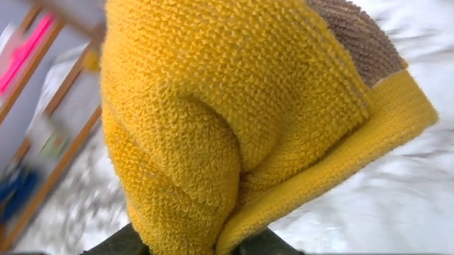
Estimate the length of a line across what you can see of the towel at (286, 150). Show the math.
Real size ≈ 6.7 cm
Endpoints: (109, 150), (388, 150)
Size in pixels = 388 - 109 = 279 px
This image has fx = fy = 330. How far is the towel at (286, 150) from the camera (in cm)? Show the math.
Distance from the camera = focal length × real size / size in pixels = 330 × 6.7 / 279 = 7.9 cm
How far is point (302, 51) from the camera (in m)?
0.073
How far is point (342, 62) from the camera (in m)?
0.076
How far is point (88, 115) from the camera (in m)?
0.659
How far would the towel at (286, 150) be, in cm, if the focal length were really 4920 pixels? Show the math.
Distance from the camera = focal length × real size / size in pixels = 4920 × 6.7 / 279 = 118.2 cm
